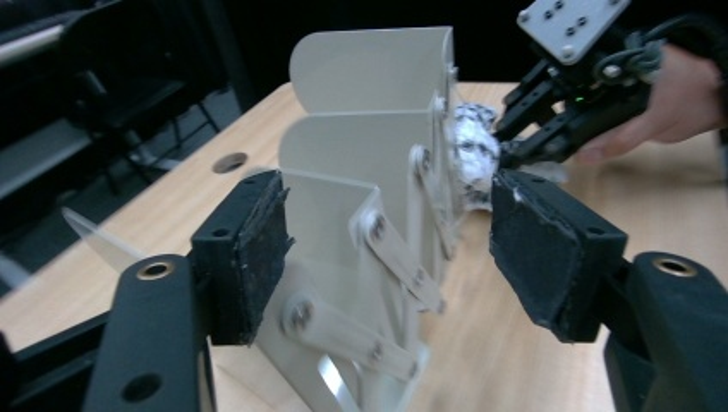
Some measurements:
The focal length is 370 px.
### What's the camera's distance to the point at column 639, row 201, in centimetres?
31.0 cm

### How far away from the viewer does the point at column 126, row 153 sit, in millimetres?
1530 mm

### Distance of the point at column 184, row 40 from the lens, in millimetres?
2237 mm

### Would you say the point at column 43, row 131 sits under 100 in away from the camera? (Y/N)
Y

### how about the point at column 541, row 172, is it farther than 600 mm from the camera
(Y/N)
N

